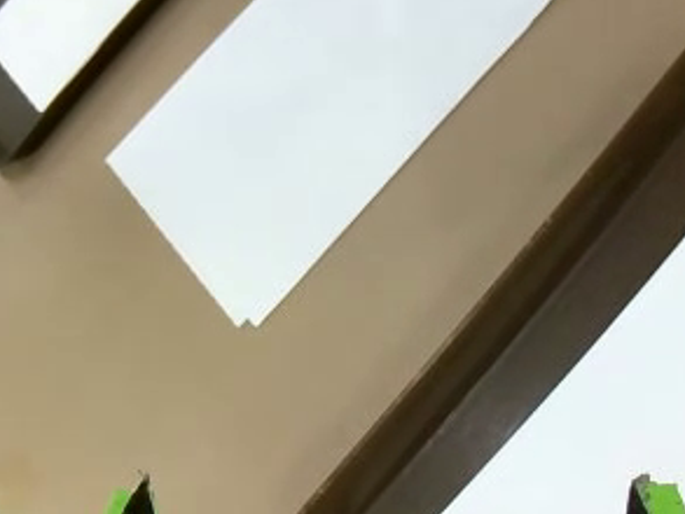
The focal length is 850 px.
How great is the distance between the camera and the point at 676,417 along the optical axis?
390 millimetres

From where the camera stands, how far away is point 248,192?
1.882 ft

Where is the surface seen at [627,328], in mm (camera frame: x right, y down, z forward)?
(147, 37, 419)

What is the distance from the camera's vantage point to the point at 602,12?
1.652 feet

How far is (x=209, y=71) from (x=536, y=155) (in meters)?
0.279

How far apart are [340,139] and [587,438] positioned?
0.258 meters

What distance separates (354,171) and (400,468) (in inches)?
7.71

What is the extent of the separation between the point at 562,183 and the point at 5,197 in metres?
0.482

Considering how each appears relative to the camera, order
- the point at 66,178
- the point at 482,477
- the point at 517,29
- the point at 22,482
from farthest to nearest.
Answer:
the point at 66,178 > the point at 22,482 > the point at 517,29 > the point at 482,477

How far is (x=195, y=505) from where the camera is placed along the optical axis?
1.642ft

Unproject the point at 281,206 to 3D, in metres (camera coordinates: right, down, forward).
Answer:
(-0.040, -0.033, 0.556)

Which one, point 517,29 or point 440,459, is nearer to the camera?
point 440,459

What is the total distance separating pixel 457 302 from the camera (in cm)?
47.4

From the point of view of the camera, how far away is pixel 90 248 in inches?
24.66

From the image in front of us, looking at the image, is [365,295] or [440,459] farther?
[365,295]

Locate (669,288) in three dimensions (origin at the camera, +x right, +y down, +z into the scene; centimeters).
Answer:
(17.0, 1.7, 41.6)

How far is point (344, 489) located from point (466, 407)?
0.078 metres

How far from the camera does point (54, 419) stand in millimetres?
581

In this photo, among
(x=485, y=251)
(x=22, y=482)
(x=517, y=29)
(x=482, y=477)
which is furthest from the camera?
(x=22, y=482)

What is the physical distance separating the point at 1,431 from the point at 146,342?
0.496ft

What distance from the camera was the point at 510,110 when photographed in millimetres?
506

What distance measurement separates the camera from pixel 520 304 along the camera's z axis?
1.452ft

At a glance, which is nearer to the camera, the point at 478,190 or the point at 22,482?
the point at 478,190
